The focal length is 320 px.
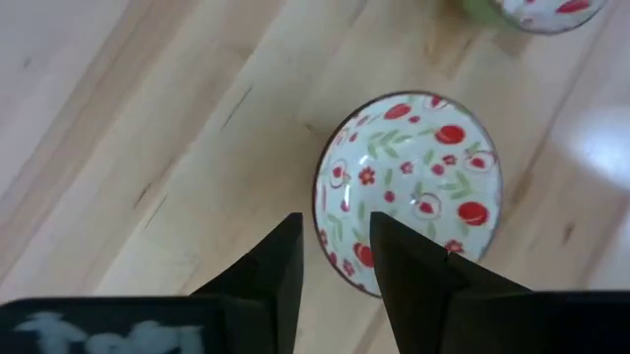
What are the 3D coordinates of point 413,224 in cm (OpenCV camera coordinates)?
(7.1, 3.4, 22.8)

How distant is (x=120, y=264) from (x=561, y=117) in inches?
14.21

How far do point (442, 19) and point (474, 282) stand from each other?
239 mm

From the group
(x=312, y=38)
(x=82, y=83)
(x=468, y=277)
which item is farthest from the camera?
(x=312, y=38)

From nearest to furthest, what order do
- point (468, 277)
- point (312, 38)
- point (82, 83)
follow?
point (468, 277), point (82, 83), point (312, 38)

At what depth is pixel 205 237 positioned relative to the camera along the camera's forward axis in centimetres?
21.0

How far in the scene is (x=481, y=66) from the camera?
25.3cm

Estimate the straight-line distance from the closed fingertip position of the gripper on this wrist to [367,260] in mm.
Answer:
104

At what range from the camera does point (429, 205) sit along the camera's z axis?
0.747 ft

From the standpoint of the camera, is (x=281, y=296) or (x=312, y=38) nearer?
(x=281, y=296)

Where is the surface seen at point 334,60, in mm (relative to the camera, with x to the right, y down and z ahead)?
(14, -82, 224)

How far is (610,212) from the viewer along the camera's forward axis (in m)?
0.295

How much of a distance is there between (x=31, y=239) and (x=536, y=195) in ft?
1.213

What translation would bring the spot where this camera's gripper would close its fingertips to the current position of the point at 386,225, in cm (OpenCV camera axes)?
(1.0, -0.5, -1.6)

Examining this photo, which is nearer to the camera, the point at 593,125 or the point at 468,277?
the point at 468,277

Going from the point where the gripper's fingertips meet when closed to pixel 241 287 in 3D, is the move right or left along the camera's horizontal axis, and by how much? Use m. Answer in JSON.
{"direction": "left", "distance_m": 0.024}

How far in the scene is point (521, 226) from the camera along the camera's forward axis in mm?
271

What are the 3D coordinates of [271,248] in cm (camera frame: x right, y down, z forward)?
(-1.0, 1.7, 7.7)

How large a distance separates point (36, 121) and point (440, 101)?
234 millimetres

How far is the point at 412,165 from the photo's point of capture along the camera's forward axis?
0.750ft

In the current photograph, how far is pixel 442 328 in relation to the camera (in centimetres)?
6.1

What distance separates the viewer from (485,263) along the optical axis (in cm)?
26.5

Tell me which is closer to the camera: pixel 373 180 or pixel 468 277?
pixel 468 277

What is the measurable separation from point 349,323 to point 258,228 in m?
0.100

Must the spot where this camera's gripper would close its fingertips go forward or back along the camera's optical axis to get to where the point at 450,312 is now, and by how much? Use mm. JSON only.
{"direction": "back", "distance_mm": 52}

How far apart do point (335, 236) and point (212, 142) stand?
9.9 centimetres

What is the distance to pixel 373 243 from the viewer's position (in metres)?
0.102
